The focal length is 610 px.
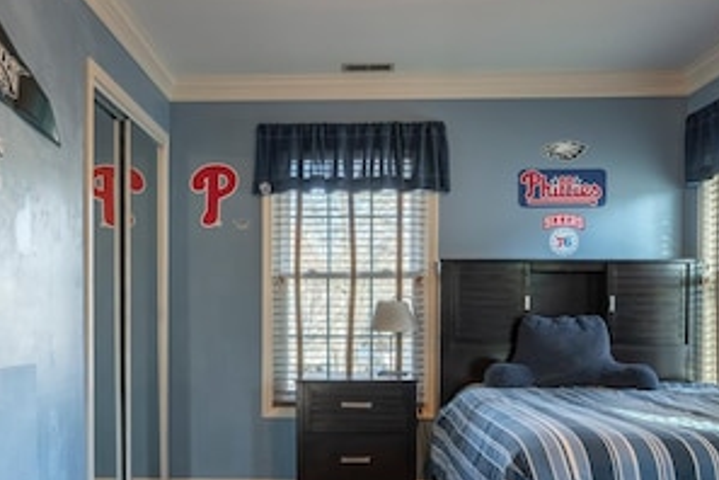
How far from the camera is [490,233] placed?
4021 mm

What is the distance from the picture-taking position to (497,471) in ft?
6.99

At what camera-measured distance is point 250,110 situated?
13.4 ft

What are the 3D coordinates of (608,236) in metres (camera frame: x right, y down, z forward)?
(1.56, 0.01, 4.02)

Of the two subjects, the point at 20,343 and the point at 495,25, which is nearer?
the point at 20,343

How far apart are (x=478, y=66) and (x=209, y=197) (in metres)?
1.84

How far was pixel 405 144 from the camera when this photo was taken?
3995mm

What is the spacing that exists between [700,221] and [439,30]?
2.01 meters

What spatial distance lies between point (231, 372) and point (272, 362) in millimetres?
274

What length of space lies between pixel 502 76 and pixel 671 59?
96 cm

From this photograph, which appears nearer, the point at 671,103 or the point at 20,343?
the point at 20,343

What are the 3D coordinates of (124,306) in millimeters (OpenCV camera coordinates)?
(-1292, 377, 3258)

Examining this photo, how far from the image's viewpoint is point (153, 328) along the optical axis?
150 inches

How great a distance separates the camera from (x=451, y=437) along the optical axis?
3108 mm

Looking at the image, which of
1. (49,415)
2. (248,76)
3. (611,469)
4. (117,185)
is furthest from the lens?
(248,76)

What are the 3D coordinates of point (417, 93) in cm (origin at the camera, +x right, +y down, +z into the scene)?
(35, -89, 407)

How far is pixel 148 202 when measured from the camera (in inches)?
153

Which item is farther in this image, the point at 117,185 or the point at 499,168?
the point at 499,168

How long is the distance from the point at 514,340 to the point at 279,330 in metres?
1.48

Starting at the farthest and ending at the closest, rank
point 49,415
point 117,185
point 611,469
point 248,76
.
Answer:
point 248,76
point 117,185
point 49,415
point 611,469

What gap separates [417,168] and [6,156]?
249 cm

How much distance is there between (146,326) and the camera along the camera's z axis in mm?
3824

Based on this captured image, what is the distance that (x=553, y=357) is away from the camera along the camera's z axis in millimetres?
3553
